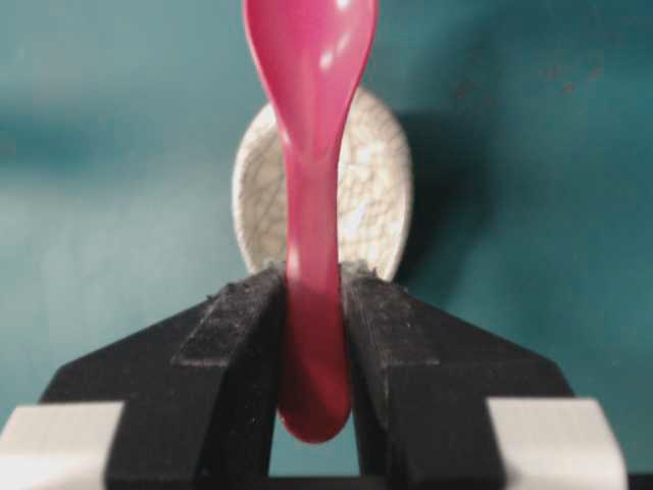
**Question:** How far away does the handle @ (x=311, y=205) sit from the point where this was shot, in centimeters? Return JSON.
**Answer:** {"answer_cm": 16}

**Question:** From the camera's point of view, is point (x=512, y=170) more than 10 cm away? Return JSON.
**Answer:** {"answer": true}

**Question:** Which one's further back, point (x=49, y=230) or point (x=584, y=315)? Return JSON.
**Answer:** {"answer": "point (x=49, y=230)"}

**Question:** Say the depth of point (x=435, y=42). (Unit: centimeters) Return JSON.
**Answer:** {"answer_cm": 25}

